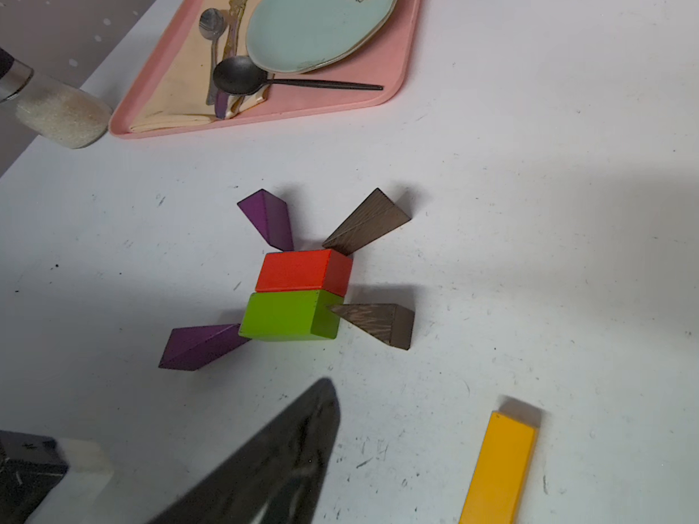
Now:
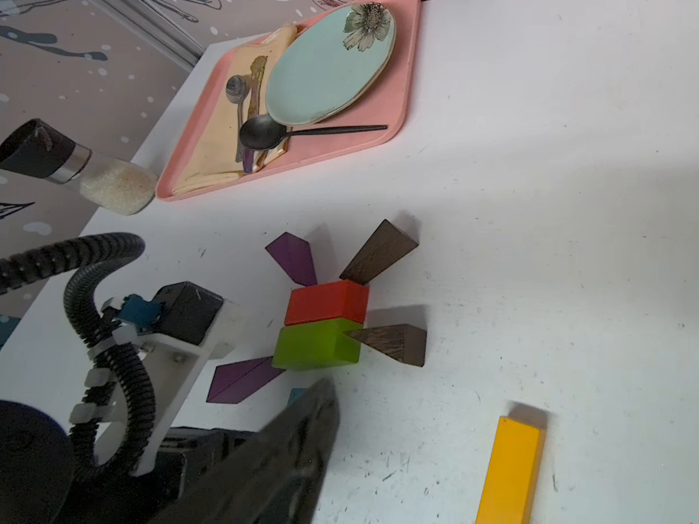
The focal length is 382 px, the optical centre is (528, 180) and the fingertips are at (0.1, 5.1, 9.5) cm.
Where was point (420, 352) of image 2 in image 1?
[407, 334]
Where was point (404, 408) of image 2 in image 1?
[385, 392]
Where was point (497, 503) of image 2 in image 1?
[484, 502]
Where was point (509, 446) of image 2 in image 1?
[500, 442]
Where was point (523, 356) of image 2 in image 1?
[518, 349]
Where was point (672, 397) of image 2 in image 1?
[674, 406]
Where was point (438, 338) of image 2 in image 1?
[427, 321]
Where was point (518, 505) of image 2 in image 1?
[507, 504]
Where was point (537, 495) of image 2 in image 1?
[526, 496]
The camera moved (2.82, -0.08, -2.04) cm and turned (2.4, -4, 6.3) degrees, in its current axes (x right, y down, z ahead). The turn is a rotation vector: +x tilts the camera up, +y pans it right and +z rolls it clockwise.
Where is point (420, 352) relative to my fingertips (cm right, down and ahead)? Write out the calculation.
In image 1: (407, 334)
Lens distortion: small
With the camera's turn undone = (407, 334) rotated by (-2.4, 4, -6.3) degrees = (452, 361)
Parallax in x = 452 - 420 = 32 px
Pixels from centre = 452 - 528 = -76 px
Depth = (focal length × move right - pixels from centre × move ahead) / parallax = (382 × 2.82 - (-76) × (-2.04)) / 32 = (1077.24 - 155.04) / 32 = 922.2 / 32 = 28.8 cm
Right of the camera ≈ -8.2 cm
Down from the camera ≈ 12.1 cm
From the fingertips = (right, down, depth) - fingertips = (-8.2, 12.1, 28.8) - (0.1, 5.1, 9.5) = (-8.3, 7.0, 19.3) cm
Between the fingers? no
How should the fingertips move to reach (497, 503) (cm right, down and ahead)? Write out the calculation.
In image 1: (484, 502)
Lens distortion: small
With the camera's turn undone = (484, 502) rotated by (-2.4, 4, -6.3) degrees = (547, 531)
Parallax in x = 547 - 497 = 50 px
Pixels from centre = 547 - 528 = 19 px
Depth = (focal length × move right - pixels from centre × move ahead) / parallax = (382 × 2.82 - 19 × (-2.04)) / 50 = (1077.24 - (-38.76)) / 50 = 1116 / 50 = 22.3 cm
Right of the camera ≈ -1.8 cm
Down from the camera ≈ 17.7 cm
From the fingertips = (right, down, depth) - fingertips = (-1.8, 17.7, 22.3) - (0.1, 5.1, 9.5) = (-1.9, 12.6, 12.8) cm
Between the fingers? no
